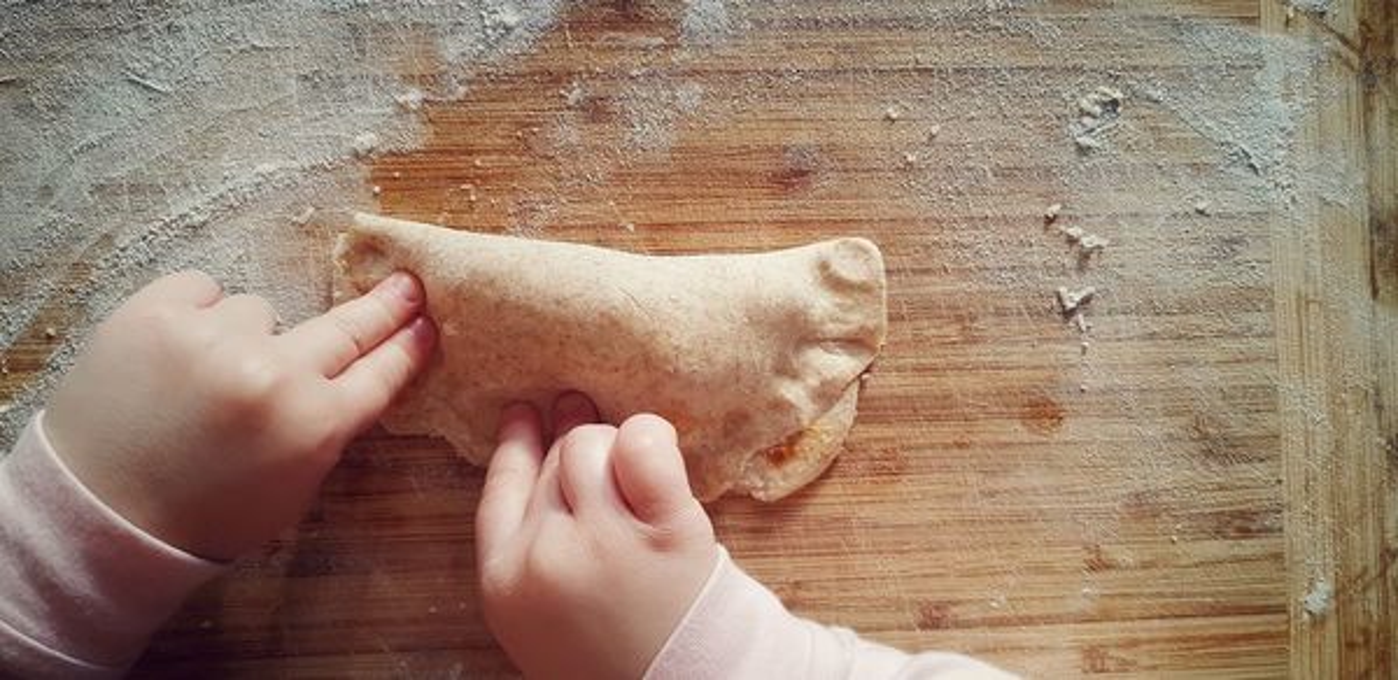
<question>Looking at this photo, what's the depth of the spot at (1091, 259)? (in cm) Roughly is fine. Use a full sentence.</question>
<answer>The camera sees the spot at (1091, 259) at a depth of 48 cm.</answer>
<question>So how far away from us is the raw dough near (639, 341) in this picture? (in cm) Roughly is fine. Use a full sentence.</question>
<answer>Judging by eye, the raw dough near (639, 341) is 45 cm from the camera.</answer>
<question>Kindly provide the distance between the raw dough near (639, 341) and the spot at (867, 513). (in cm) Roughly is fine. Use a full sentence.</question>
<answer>The distance of the raw dough near (639, 341) from the spot at (867, 513) is about 8 cm.</answer>
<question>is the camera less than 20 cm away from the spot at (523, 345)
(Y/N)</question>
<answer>N</answer>
